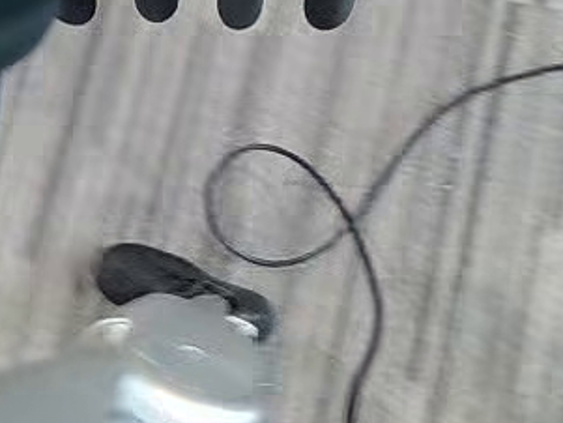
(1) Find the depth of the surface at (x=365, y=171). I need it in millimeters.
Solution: 589
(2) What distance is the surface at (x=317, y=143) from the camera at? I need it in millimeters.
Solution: 589
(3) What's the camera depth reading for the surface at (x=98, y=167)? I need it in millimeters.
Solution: 583
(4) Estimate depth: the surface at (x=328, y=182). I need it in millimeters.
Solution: 589
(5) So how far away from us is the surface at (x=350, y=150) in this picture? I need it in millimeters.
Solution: 589
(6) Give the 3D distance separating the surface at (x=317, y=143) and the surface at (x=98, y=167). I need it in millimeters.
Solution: 223
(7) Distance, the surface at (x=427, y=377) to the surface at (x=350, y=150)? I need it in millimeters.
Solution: 219
